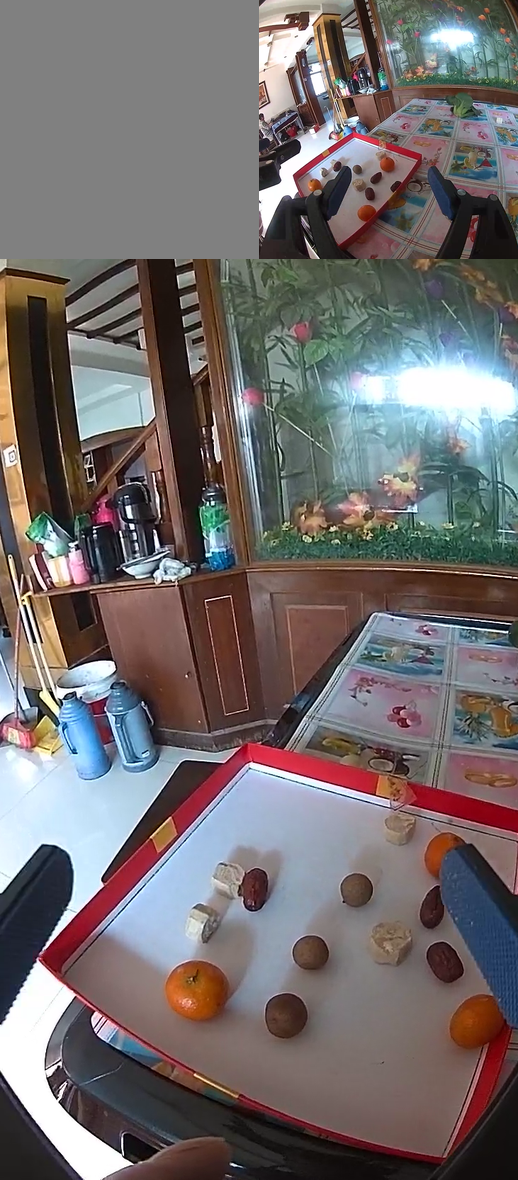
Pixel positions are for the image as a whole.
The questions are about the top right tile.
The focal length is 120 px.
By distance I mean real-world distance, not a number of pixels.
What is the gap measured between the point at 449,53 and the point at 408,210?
1.430m

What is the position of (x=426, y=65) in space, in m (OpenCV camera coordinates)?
(0.429, -0.731, 1.211)

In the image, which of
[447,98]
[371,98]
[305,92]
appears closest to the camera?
[447,98]

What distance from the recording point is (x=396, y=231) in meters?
0.147

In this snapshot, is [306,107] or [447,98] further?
[306,107]

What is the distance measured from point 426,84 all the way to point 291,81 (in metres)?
4.695

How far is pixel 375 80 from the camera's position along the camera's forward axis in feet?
5.183

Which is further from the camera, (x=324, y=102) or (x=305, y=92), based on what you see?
(x=324, y=102)

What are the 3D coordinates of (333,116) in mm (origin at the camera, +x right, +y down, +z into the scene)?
(-1033, -265, 2152)

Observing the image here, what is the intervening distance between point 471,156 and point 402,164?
179mm

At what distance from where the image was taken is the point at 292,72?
3127 millimetres

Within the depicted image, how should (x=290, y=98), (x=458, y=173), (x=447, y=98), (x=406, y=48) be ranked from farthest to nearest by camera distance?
(x=290, y=98), (x=406, y=48), (x=447, y=98), (x=458, y=173)

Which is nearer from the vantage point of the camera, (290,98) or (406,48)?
(406,48)

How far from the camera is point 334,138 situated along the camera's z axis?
220.6 centimetres

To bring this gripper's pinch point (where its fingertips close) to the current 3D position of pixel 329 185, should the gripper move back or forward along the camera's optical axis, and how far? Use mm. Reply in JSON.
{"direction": "back", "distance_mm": 50}

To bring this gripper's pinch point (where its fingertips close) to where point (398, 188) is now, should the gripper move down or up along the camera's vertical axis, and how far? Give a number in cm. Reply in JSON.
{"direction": "down", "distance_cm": 6.6}

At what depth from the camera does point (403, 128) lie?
0.461 m

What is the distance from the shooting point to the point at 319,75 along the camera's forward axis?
4352 millimetres

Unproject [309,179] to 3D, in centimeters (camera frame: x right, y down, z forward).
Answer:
(-22.4, 13.8, 27.5)

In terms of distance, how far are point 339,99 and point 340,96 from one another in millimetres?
140

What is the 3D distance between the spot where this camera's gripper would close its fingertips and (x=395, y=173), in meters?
0.150

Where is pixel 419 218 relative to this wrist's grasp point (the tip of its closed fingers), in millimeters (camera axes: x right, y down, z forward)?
(49, 108, 34)

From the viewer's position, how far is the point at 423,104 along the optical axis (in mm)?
646

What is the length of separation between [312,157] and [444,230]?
7.336ft

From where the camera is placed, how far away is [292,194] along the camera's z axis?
3.577 ft

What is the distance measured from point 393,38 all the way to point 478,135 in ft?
4.911

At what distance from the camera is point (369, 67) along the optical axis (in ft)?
4.973
